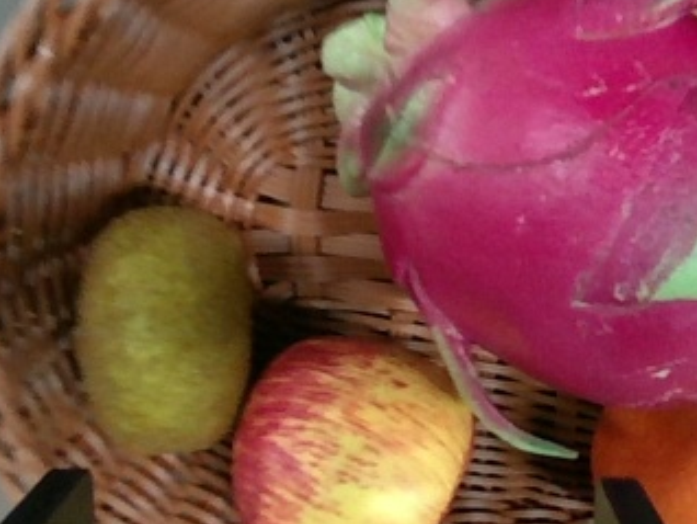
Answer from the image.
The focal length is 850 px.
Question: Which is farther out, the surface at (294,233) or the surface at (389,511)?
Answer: the surface at (294,233)

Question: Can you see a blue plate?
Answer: no

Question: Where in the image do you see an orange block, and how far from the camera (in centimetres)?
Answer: No orange block in view, so I can't say.

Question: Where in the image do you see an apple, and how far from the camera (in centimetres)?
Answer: (349,461), 22 centimetres

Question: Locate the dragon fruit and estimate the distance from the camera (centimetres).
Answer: (590,196), 17 centimetres

